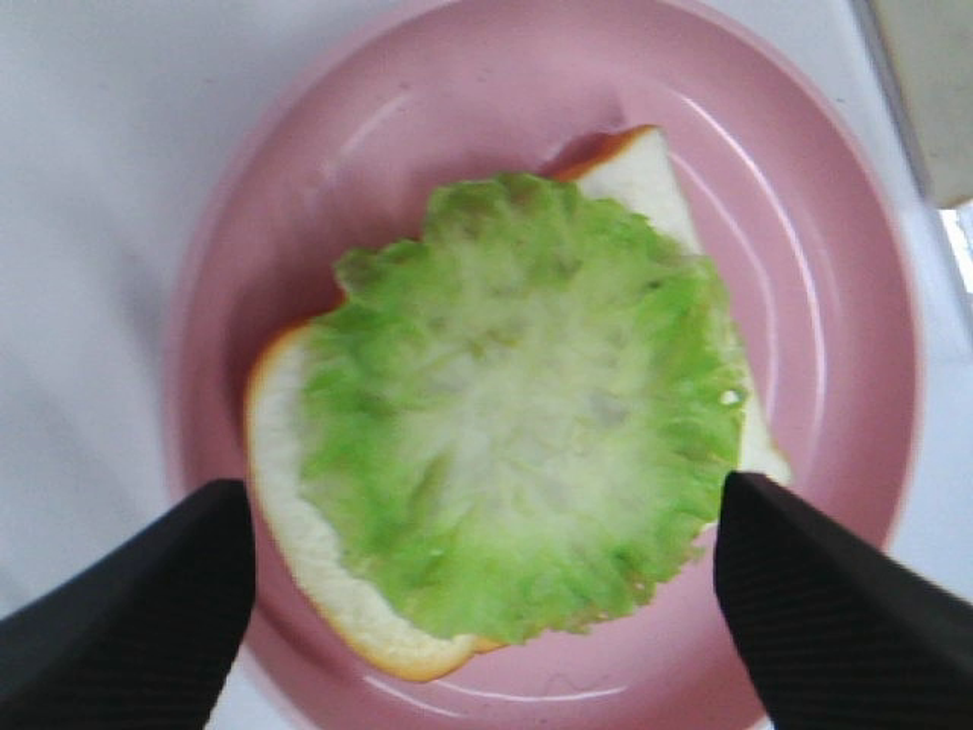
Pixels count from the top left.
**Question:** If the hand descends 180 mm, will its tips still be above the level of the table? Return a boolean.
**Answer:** false

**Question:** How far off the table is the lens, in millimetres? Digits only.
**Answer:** 187

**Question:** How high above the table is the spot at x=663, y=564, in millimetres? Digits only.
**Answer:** 30

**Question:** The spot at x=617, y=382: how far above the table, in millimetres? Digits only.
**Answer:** 26

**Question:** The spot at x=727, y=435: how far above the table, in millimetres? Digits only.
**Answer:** 31

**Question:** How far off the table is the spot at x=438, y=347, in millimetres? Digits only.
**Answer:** 26

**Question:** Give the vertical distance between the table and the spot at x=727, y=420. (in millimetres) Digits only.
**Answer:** 31

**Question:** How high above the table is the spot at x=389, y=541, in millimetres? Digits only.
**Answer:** 27

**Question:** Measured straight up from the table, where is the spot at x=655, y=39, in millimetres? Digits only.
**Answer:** 19

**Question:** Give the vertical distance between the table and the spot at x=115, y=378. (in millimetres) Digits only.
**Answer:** 0

